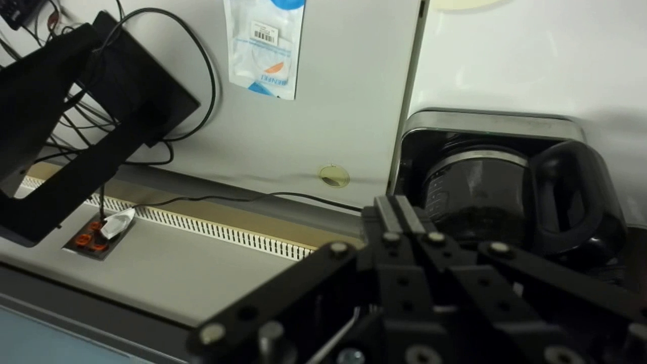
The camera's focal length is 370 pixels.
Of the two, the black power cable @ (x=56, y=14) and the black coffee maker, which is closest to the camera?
black coffee maker

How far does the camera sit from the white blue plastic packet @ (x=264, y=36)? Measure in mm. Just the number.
640

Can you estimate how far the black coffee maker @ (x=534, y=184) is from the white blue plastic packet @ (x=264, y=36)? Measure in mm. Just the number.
485

